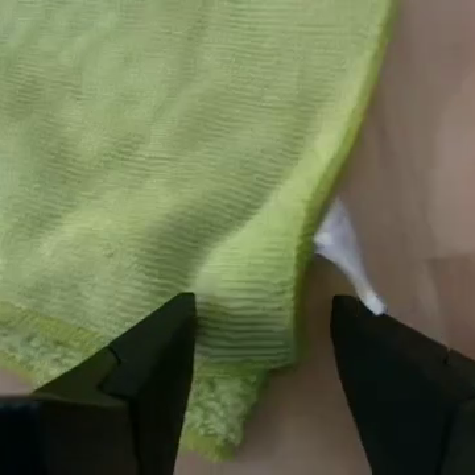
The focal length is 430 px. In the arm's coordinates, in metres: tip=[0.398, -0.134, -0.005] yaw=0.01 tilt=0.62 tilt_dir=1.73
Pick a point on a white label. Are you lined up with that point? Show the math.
White label: pixel (345, 251)
Going straight down, the gripper lands at: (272, 315)
Gap right in the image ≈ 0.019 m
Gap up in the image ≈ 0.017 m
Image right, in the arm's axes = (cos(yaw), sin(yaw)) = (cos(0.01), sin(0.01)) = (1.000, 0.010)
Image up, in the arm's axes = (-sin(yaw), cos(yaw)) = (-0.010, 1.000)
Move = gap right × image right + gap up × image up = 0.019 × (1.000, 0.010) + 0.017 × (-0.010, 1.000) = (0.019, 0.017) m
Goal = tip + move = (0.398, -0.134) + (0.019, 0.017) = (0.417, -0.117) m
Length of the move = √(0.019² + 0.017²) = 0.025 m
Lined up (within 0.02 m)? 0.025 ≥ 0.02, so no
